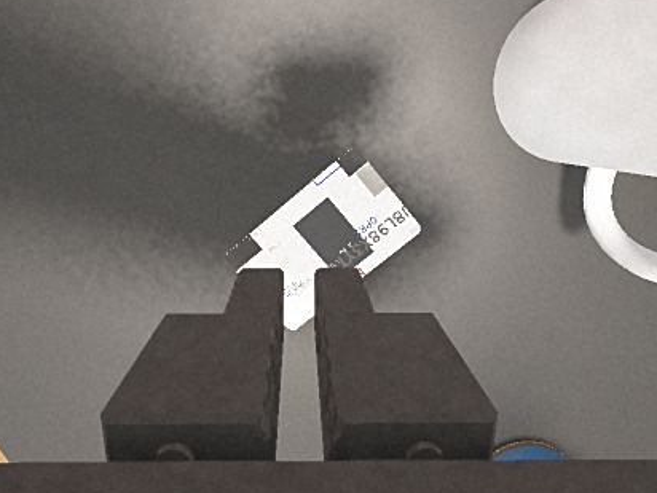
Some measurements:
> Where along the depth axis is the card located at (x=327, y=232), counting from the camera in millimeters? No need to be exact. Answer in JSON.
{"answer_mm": 227}
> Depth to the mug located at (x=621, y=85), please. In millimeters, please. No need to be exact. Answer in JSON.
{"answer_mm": 129}
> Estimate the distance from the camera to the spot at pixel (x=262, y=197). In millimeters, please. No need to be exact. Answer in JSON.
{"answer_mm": 222}
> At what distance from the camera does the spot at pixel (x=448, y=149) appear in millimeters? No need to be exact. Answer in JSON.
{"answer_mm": 220}
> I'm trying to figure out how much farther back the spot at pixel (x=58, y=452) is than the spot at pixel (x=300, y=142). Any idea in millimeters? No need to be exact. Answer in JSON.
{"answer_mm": 40}
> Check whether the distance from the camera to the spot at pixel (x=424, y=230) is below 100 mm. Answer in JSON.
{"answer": false}
